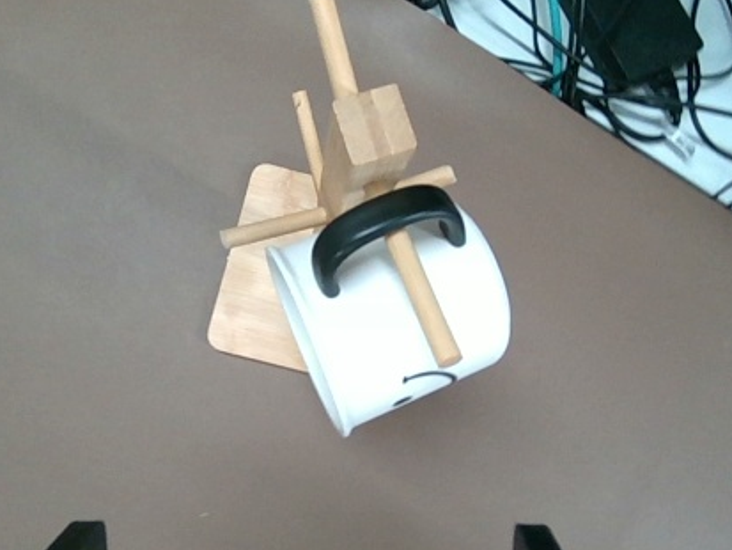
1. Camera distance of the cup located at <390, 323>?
about 283 mm
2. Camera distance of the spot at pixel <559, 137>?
about 621 mm
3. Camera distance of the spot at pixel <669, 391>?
about 596 mm
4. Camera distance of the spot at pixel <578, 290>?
about 602 mm
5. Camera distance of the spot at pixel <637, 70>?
about 616 mm
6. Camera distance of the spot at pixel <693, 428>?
about 592 mm
